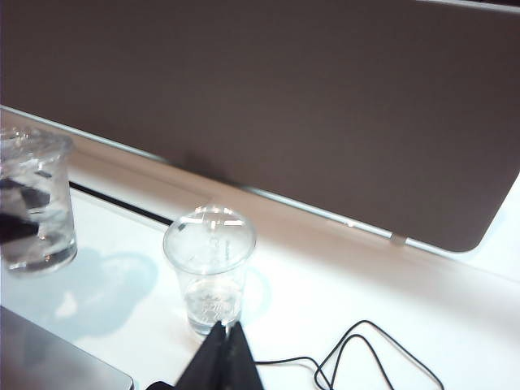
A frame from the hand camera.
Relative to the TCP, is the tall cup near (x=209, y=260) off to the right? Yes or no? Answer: No.
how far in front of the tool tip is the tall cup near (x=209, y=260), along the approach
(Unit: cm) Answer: 21.2
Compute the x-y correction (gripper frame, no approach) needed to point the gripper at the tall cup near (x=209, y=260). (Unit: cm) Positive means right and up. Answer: -5.0, -16.3
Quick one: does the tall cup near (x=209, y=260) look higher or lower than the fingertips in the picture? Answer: Higher.
